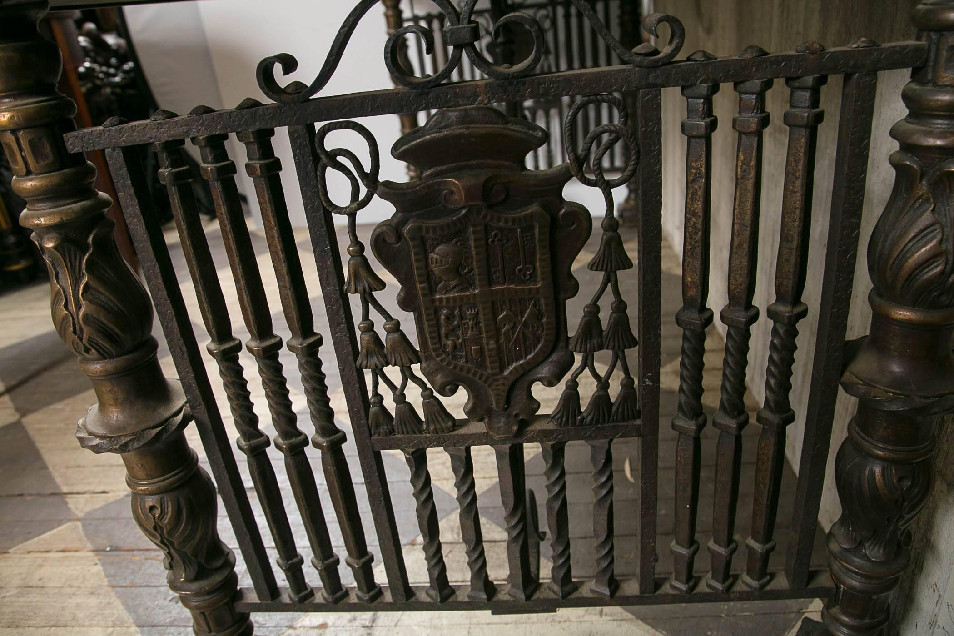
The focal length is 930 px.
the shield with keys emblem at (483, 260) depth value (centimetres) = 82.0
depth of the vertical iron bar at (693, 328) (centimetres) = 84.2
the horizontal iron rail at (506, 95) depth (from camera) (centimetres) = 77.2
the iron spindle at (737, 321) z-depth (centimetres) = 83.6
point (17, 44) camera range (centimetres) = 79.3
Euclidean the shield with keys emblem at (483, 260)–point (17, 44) (centimetres) = 43.9
